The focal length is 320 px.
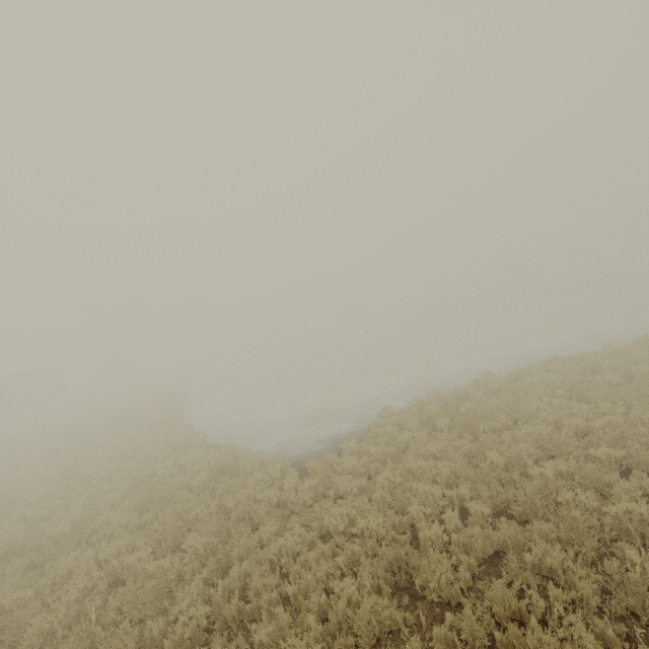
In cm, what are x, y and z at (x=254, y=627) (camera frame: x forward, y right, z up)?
(490, -106, -457)

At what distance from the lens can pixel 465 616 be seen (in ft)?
13.5

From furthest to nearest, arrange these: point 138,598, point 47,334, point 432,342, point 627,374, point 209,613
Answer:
point 47,334 → point 432,342 → point 627,374 → point 138,598 → point 209,613

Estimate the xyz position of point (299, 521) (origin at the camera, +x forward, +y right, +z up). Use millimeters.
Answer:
(7113, -545, -4324)

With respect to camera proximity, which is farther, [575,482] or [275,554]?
[575,482]

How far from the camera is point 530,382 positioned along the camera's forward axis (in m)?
12.2

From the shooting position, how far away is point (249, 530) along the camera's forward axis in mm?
7027

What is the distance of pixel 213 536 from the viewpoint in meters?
6.80

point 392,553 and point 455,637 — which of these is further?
point 392,553

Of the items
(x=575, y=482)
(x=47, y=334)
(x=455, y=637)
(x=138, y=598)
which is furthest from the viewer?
(x=47, y=334)

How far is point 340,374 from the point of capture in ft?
81.9

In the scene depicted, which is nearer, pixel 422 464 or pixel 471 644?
pixel 471 644

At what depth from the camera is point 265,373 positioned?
34031 millimetres

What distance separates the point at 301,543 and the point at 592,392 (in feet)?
29.5

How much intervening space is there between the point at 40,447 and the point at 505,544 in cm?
2399

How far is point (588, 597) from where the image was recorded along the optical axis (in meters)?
4.06

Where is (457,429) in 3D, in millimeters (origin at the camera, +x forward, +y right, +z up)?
(9414, 3869, -3045)

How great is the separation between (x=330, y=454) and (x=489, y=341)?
19225mm

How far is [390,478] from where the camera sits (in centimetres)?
741
